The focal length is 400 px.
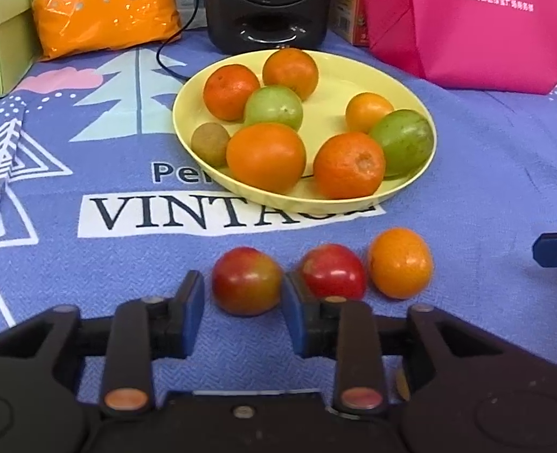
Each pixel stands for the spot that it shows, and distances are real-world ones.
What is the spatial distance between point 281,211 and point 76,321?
0.499 feet

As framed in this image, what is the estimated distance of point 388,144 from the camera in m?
0.233

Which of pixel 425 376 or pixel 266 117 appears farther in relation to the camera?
pixel 266 117

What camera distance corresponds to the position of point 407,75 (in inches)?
13.53

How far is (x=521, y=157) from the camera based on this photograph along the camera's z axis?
11.29 inches

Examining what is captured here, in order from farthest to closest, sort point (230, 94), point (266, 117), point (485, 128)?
point (485, 128) > point (230, 94) > point (266, 117)

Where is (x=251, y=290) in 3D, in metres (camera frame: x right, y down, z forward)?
(-0.010, 0.025, 0.156)

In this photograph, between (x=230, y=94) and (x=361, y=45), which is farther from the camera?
(x=361, y=45)

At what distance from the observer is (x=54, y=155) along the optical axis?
23.3 centimetres

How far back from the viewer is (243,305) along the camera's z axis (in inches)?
6.27

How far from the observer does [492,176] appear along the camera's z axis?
266mm

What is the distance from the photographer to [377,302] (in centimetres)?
18.4

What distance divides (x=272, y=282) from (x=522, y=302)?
14.0cm

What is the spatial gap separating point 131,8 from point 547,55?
0.478 meters

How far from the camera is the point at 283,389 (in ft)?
0.493

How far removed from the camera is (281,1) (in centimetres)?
33.3

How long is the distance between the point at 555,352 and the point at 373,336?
0.149 metres

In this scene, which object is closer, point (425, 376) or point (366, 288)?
point (425, 376)

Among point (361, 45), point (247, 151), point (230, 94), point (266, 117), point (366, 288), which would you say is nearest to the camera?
point (366, 288)

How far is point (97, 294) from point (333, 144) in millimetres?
143

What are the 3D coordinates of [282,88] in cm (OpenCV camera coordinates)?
(0.3, -8.7, 24.3)

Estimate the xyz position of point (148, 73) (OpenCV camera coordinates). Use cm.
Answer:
(-11.3, -13.3, 32.0)

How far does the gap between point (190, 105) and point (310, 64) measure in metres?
0.096
